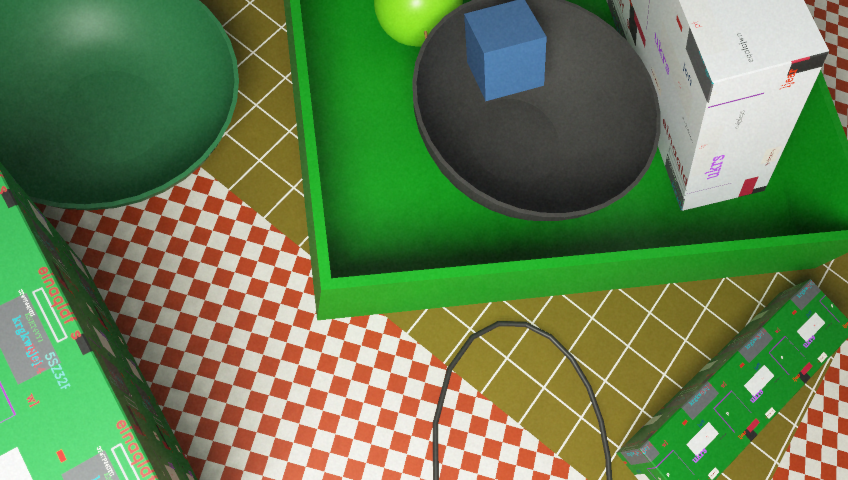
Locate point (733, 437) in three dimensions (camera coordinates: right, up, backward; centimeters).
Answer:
(20.7, -13.2, -49.2)

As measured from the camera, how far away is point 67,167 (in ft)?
1.68

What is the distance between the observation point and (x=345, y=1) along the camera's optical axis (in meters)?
0.60

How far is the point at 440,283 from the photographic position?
1.534 ft

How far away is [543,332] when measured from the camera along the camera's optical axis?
0.53 metres

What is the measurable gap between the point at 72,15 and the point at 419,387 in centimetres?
36.6

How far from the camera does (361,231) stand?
0.54 metres

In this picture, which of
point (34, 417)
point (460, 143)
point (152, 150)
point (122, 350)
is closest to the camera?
point (34, 417)

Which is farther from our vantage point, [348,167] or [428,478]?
[348,167]

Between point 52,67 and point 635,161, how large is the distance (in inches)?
16.94

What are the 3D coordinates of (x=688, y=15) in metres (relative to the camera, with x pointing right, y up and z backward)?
(0.152, 0.129, -0.424)

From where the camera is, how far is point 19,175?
0.49m

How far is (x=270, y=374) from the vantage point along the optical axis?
493 mm

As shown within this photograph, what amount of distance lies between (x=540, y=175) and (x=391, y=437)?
0.23 meters

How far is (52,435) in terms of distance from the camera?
0.985 ft

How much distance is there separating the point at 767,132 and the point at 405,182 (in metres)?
0.25

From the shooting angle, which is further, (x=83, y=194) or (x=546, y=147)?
(x=546, y=147)
